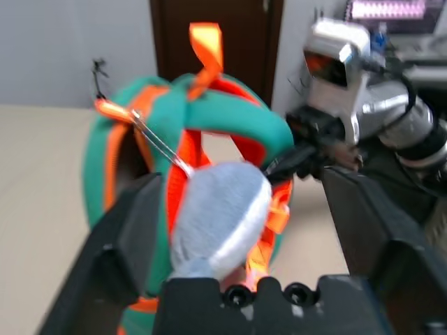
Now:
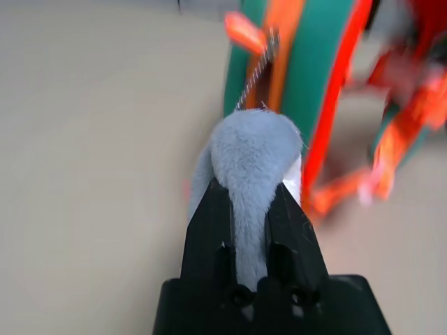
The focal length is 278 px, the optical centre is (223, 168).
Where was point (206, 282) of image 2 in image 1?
on the gripper
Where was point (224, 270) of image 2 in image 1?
on the gripper
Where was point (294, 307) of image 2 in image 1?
on the gripper
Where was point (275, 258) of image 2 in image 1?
on the gripper
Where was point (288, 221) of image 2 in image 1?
on the gripper
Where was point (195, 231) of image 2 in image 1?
on the gripper
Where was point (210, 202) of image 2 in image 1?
on the gripper
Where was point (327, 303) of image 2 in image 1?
on the gripper
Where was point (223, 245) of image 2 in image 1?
on the gripper
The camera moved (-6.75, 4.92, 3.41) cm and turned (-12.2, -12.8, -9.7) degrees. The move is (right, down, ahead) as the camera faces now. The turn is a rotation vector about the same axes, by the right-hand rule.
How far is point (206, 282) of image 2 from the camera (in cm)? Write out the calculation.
Same point in image 1: it moves with the camera, so can't triangulate
Estimated depth ≈ 6.8 cm
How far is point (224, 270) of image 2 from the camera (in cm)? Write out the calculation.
Same point in image 1: it moves with the camera, so can't triangulate
Estimated depth ≈ 8.2 cm
